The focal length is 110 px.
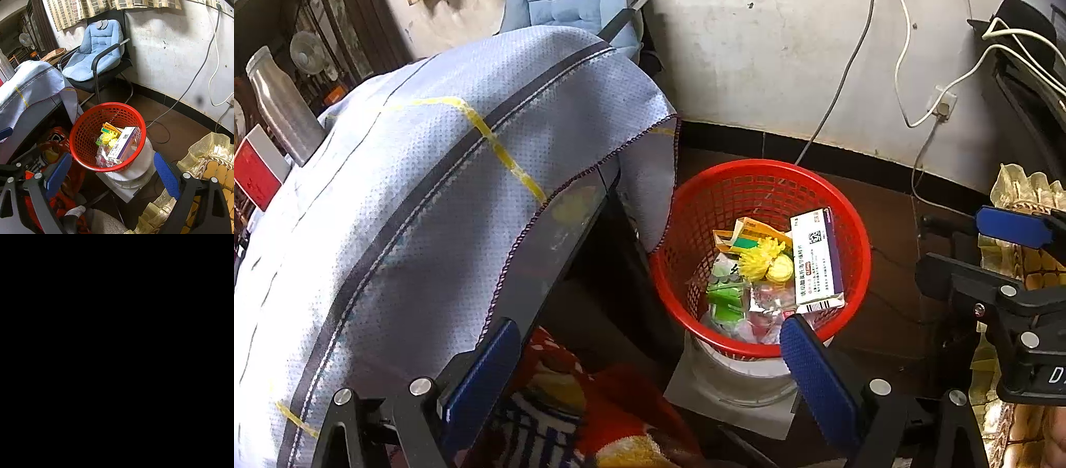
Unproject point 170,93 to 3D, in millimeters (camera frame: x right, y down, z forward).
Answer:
(478, -210, 887)

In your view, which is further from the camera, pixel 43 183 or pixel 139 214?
pixel 139 214

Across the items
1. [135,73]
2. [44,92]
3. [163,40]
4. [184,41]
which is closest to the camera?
[44,92]

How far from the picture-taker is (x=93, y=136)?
0.38 metres

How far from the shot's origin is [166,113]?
0.96 m

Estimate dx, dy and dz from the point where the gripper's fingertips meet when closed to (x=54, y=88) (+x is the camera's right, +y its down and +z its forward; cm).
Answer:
(-13.9, -11.0, 9.4)

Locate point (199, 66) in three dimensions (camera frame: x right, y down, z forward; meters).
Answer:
(0.554, -0.345, 0.530)

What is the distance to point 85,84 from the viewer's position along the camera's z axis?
0.69 metres

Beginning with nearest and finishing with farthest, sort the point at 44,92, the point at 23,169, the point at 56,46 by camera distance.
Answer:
the point at 23,169, the point at 44,92, the point at 56,46

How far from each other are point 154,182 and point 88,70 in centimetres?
90.0

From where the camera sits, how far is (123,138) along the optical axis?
27.5cm

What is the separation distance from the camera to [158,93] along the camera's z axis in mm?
980

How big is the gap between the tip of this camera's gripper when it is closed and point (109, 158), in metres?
0.14

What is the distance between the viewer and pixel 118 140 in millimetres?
283

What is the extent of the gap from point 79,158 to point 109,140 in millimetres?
98

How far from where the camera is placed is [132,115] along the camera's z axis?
316mm

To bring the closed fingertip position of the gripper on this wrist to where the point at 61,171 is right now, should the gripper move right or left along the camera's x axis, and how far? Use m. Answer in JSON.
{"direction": "left", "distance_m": 0.044}

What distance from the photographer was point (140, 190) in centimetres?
59.0

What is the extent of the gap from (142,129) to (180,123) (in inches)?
30.87

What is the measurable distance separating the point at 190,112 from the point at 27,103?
1.08m

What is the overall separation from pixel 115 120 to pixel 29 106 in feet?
0.89

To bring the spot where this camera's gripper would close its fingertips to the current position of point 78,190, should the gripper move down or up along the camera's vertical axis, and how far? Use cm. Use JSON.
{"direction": "down", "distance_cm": 21.0}

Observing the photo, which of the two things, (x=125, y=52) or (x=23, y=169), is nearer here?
(x=23, y=169)

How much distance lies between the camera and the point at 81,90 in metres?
1.36

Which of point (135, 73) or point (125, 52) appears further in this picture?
point (135, 73)

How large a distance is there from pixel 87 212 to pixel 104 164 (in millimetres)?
160

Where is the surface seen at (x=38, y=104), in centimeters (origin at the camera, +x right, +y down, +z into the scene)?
(-18.2, -3.1, 21.2)
